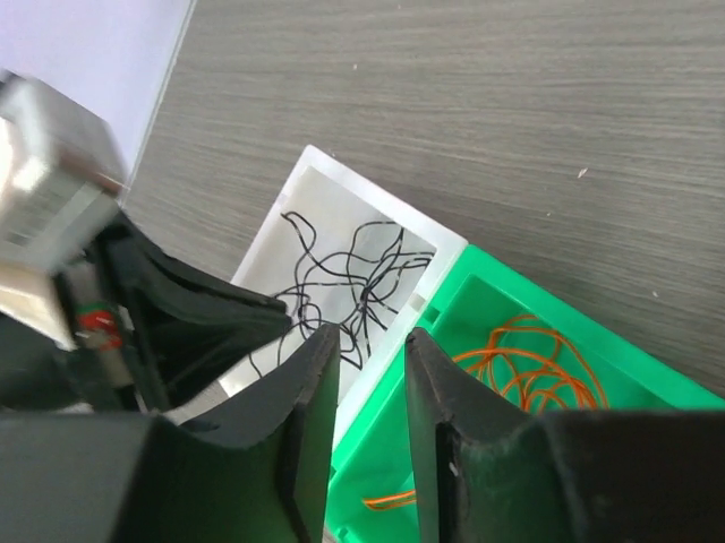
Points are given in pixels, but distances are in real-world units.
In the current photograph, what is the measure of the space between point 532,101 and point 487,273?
145 millimetres

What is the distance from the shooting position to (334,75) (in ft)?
1.297

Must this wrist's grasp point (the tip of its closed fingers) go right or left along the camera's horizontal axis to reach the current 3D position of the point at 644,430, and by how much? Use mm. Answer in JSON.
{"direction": "right", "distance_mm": 17}

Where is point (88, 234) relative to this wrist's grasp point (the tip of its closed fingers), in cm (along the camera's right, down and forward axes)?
(-8.5, -3.1, 0.1)

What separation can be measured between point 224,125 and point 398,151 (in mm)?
208

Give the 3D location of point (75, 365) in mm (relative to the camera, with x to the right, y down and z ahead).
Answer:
(-101, 33, 174)

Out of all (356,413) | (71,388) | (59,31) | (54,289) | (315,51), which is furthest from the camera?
(59,31)

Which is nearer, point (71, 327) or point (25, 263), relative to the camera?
point (25, 263)

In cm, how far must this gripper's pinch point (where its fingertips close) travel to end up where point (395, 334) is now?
7.5

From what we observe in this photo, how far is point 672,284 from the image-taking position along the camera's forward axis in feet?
0.752

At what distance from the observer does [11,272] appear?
144 millimetres

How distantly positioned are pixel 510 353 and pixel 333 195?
14.0 cm

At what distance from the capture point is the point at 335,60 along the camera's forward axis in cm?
39.7

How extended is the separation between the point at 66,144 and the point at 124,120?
56.1 cm

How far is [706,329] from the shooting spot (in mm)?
218

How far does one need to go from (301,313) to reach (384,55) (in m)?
0.202

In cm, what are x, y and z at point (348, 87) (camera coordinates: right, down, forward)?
(-1.0, -14.3, 38.3)

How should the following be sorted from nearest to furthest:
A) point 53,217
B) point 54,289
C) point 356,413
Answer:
point 53,217
point 54,289
point 356,413

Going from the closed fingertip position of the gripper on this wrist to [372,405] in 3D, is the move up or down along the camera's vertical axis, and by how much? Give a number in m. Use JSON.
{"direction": "down", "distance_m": 0.041}

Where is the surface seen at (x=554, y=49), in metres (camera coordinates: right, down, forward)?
(0.115, -0.133, 0.289)

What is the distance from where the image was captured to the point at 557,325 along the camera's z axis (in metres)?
0.181

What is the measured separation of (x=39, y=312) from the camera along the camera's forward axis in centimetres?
15.3

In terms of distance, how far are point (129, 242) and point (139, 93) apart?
522mm

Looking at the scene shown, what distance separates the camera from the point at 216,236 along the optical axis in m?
0.442

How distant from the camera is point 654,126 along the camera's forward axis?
0.248 meters

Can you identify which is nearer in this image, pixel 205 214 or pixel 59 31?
pixel 205 214
